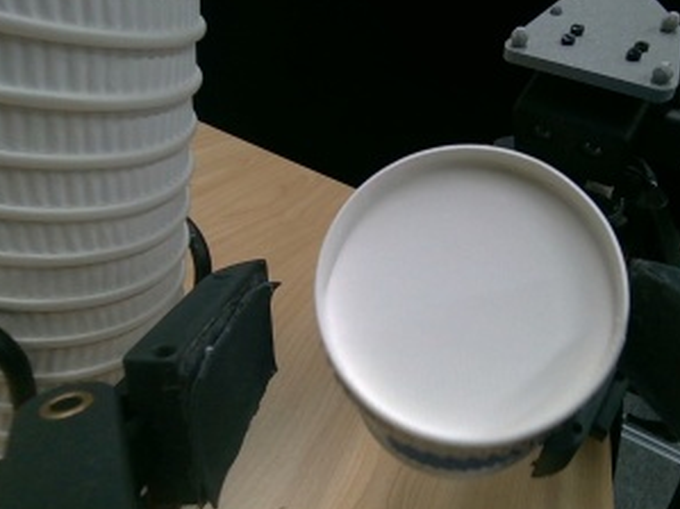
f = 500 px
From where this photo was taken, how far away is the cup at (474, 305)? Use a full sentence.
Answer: In this image, the depth of the cup at (474, 305) is roughly 7.7 centimetres.
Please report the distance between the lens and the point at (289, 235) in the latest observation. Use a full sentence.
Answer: The camera is separated from the point at (289, 235) in the latest observation by 45.9 centimetres.
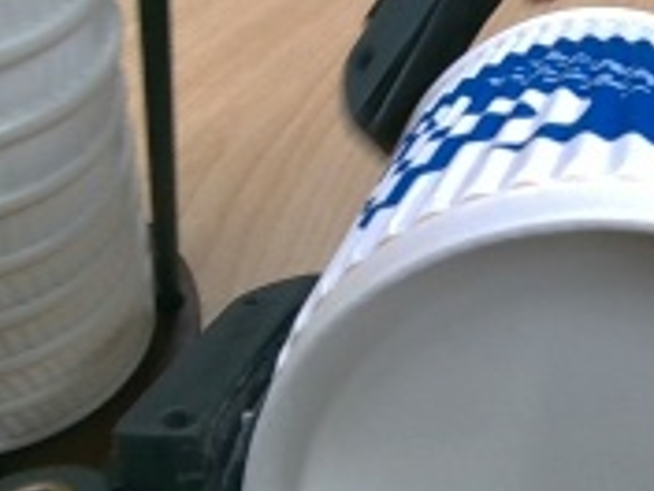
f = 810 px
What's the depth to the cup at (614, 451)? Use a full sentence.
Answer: The distance between the lens and the cup at (614, 451) is 6.4 centimetres.
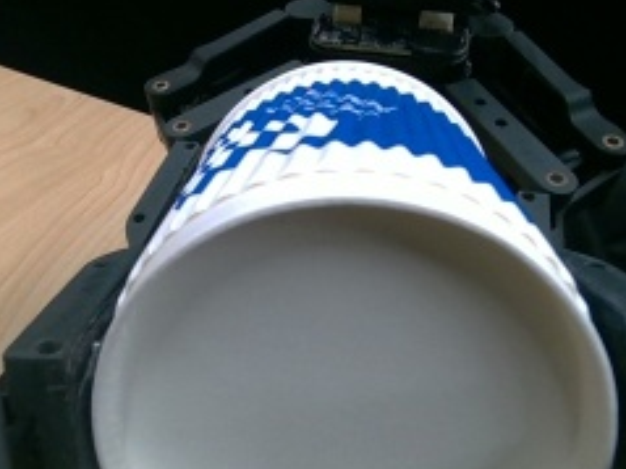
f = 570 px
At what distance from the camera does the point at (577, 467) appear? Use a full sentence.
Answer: In this image, the depth of the point at (577, 467) is roughly 7.2 centimetres.
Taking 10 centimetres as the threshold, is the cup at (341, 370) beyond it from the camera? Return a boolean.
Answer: false
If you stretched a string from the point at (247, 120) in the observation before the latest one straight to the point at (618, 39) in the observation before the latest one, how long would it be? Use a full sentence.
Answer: In the real scene, the point at (247, 120) in the observation before the latest one and the point at (618, 39) in the observation before the latest one are separated by 24.6 centimetres, point to point.
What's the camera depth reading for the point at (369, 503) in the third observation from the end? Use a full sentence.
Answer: The point at (369, 503) in the third observation from the end is at a depth of 25.7 centimetres.
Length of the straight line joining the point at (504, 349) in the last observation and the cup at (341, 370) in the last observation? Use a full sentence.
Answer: Measured in 3D, the distance from the point at (504, 349) in the last observation to the cup at (341, 370) in the last observation is 2.0 centimetres.
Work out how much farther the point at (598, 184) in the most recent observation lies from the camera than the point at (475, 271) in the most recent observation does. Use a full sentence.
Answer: The point at (598, 184) in the most recent observation is farther from the camera than the point at (475, 271) in the most recent observation by 8.2 centimetres.
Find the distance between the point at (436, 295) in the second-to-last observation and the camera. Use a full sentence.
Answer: The image puts the point at (436, 295) in the second-to-last observation at a depth of 6.4 centimetres.
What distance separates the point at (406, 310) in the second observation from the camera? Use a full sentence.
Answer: Looking through the camera, the point at (406, 310) in the second observation is about 6.5 centimetres away.
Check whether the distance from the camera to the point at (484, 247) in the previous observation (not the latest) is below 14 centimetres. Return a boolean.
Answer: true
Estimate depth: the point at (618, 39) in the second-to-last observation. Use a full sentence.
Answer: The point at (618, 39) in the second-to-last observation appears at a camera distance of 8.7 centimetres.
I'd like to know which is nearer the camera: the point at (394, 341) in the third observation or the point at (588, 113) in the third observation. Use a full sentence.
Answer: For the point at (394, 341) in the third observation versus the point at (588, 113) in the third observation, closer to the camera is the point at (394, 341) in the third observation.
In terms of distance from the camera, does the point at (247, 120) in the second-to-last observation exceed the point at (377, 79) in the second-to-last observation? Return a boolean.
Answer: true
